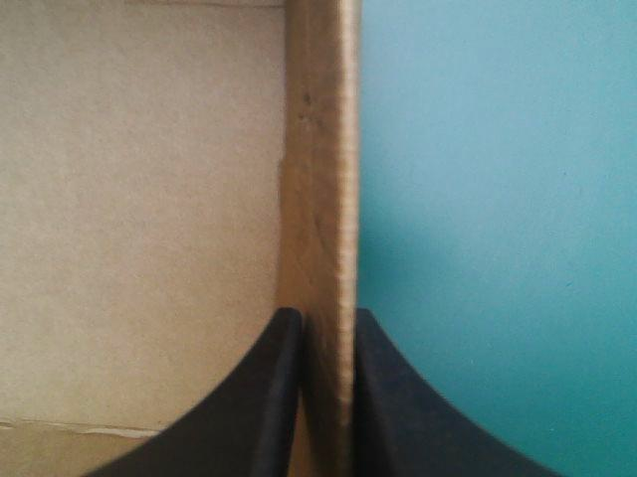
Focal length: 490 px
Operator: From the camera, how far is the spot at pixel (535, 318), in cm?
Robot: 19.3 centimeters or so.
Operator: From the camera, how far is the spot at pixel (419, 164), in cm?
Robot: 18.7 centimeters or so.
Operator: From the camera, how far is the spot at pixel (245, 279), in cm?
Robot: 18.1 centimeters or so.
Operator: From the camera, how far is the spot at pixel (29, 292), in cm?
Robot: 18.4 centimeters or so.
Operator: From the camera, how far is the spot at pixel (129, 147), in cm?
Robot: 17.5 centimeters or so.
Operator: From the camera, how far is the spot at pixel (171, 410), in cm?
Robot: 18.9 centimeters or so.
